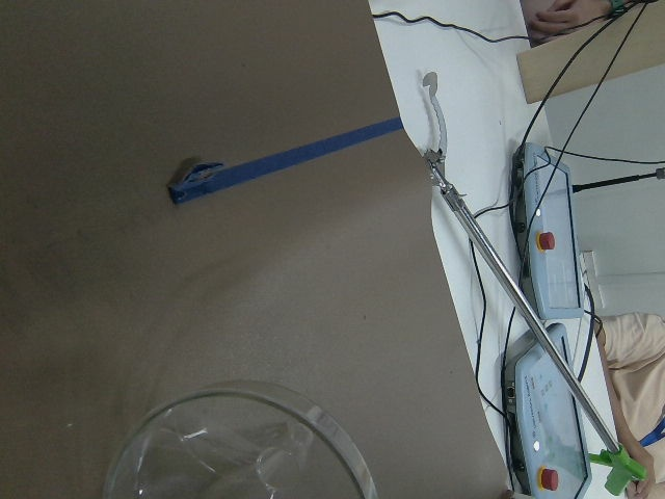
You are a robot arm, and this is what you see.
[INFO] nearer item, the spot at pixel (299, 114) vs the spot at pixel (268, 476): the spot at pixel (268, 476)
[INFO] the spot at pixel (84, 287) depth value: 208 mm
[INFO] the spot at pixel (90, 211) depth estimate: 213 mm
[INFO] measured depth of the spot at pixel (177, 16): 256 mm
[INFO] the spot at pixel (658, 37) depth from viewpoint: 752 mm
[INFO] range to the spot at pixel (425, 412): 381 mm
